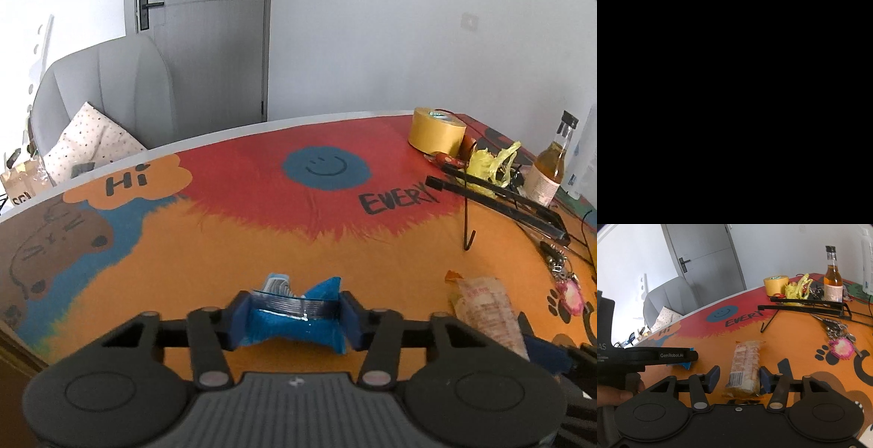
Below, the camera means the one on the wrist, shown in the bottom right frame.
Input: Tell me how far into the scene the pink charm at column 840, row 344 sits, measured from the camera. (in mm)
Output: 154 millimetres.
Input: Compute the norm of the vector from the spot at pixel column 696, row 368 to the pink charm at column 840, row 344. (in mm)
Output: 243 millimetres.
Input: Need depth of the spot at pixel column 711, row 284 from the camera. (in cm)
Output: 174.7 centimetres.
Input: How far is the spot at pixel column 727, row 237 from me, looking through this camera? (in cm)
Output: 143.4 centimetres.
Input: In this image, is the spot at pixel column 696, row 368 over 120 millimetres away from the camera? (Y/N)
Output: Y.
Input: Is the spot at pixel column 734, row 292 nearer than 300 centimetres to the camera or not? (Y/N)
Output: Y.
